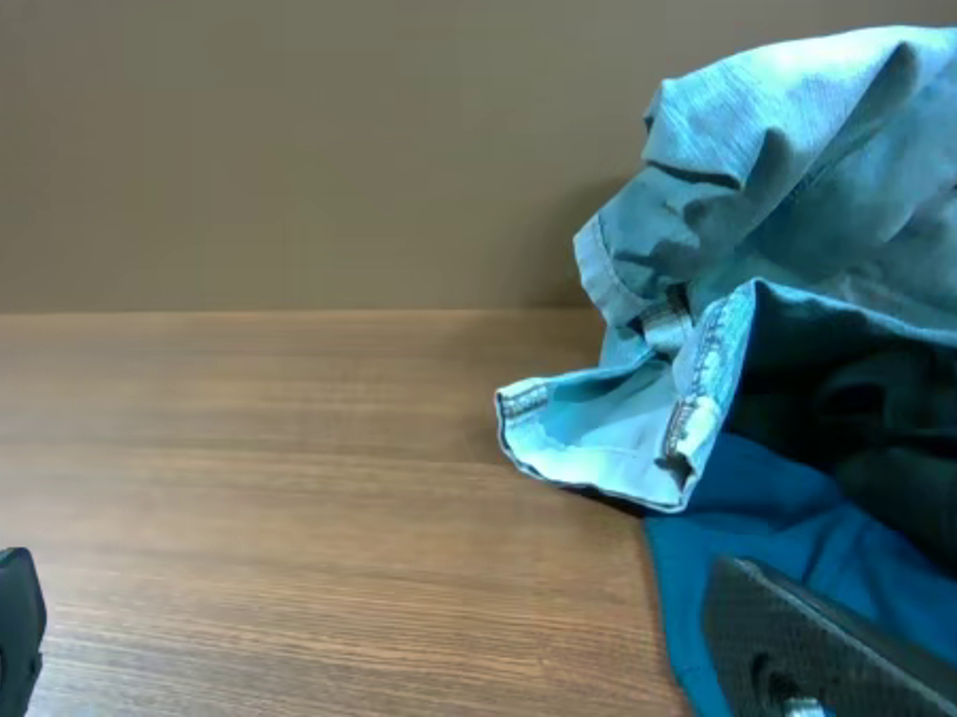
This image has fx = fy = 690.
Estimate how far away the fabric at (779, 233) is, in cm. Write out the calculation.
Actual span ≈ 17.7 cm
Endpoints: (702, 70), (839, 357)
Span in pixels = √((839 − 702)² + (357 − 70)²) = 318 px
Distance from the camera = focal length × actual span ÷ span in pixels = 690 × 17.7 ÷ 318 = 38.4 cm
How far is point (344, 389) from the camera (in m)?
0.521
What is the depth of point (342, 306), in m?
0.660
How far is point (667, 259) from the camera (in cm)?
43.1
